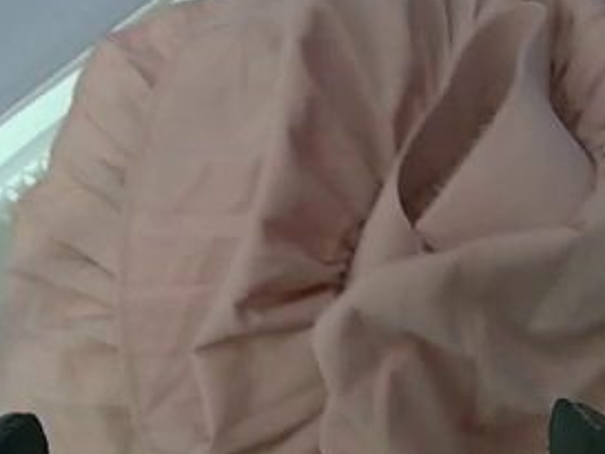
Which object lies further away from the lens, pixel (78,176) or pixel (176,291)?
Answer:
pixel (78,176)
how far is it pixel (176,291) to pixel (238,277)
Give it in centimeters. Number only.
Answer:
5.1
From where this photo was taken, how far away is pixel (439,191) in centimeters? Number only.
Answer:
30.0
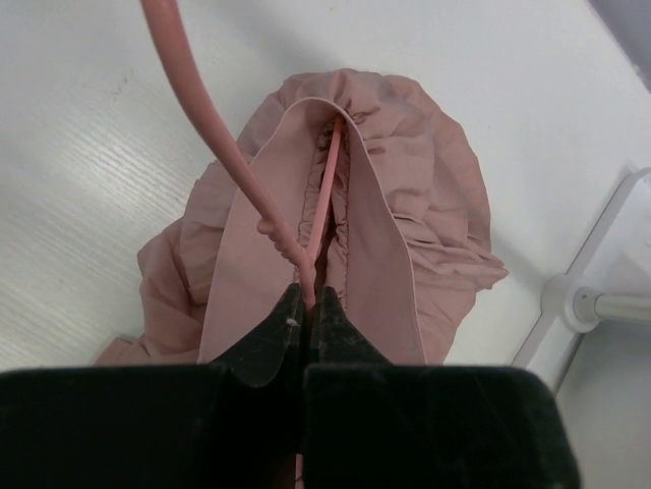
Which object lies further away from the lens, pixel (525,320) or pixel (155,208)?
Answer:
pixel (525,320)
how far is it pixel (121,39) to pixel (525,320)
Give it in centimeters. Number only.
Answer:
42.0
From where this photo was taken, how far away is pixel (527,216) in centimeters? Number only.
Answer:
39.9
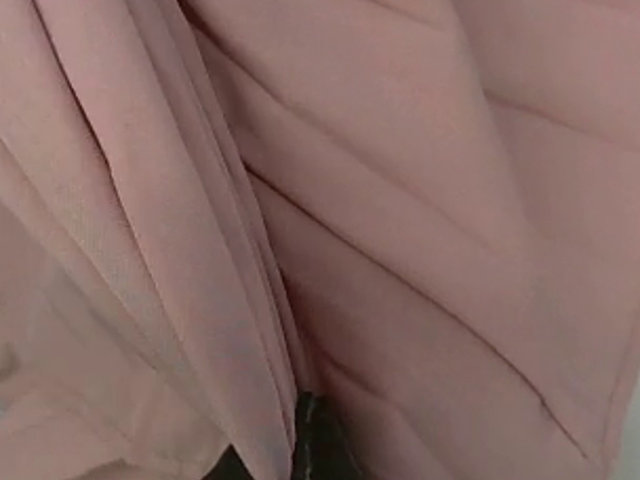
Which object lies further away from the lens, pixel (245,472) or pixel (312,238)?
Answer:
pixel (312,238)
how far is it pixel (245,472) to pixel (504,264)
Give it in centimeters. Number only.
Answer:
10.5
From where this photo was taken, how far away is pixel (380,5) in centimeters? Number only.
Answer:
19.7
